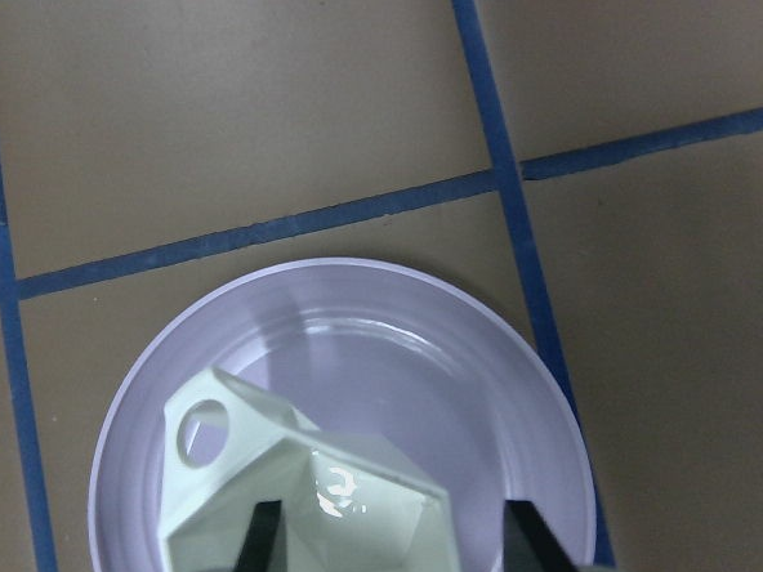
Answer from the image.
Seen from my wrist camera, is the pale lavender plate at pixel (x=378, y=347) above or below my line, and how far?
1. 3.1 centimetres up 2. 3.1 centimetres down
1.
Along the approach direction, how far must the gripper still advance to reach the pale lavender plate?
1. 4.7 centimetres 2. 6.8 centimetres 3. 9.7 centimetres 4. 13.9 centimetres
3.
Please report the left/right offset of the pale lavender plate from the gripper.
0.3 centimetres to the left
